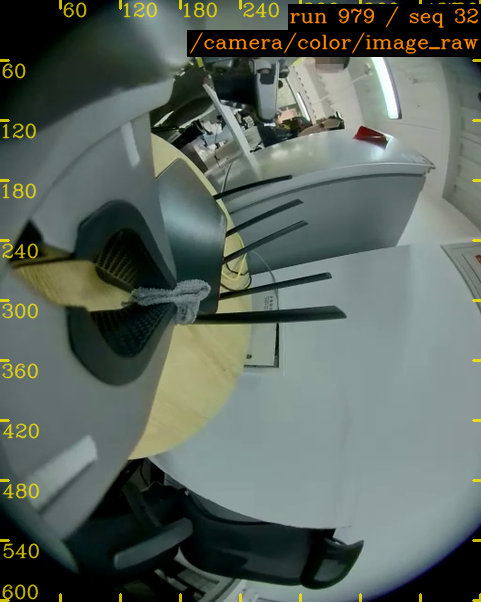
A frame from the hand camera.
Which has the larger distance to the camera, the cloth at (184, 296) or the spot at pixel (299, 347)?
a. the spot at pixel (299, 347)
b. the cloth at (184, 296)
a.
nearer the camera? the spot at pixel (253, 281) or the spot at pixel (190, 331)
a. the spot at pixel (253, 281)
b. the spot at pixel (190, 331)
b.
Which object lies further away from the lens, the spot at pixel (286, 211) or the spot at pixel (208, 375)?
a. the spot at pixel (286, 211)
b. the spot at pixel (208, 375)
a.
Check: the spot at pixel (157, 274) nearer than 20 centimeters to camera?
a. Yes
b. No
a.
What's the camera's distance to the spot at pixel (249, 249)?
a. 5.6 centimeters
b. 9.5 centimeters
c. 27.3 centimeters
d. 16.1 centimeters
c.
